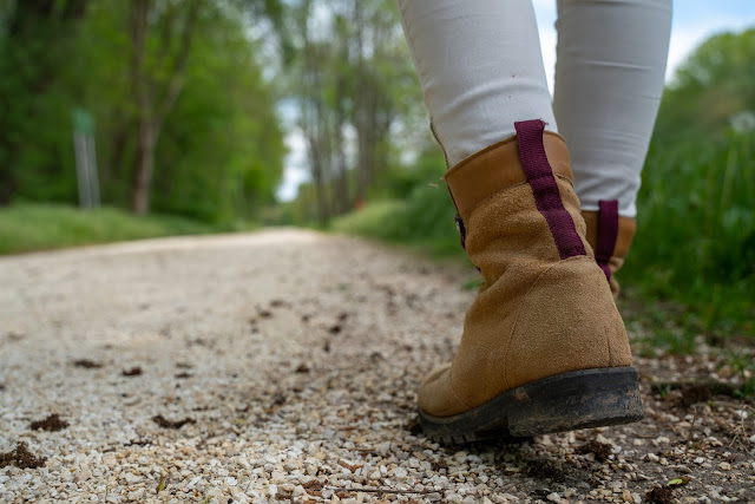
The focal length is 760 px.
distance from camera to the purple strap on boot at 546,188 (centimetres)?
about 47.8 cm
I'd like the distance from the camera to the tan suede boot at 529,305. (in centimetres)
about 47.5 cm
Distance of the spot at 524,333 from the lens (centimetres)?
about 47.2 cm
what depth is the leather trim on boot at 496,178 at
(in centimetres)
about 48.3 cm
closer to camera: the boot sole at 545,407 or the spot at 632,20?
the boot sole at 545,407
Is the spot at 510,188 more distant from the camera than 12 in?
yes
